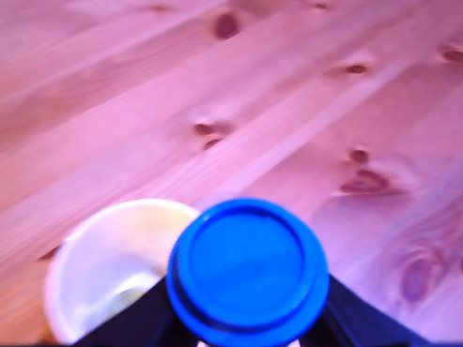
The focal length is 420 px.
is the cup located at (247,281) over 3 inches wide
no
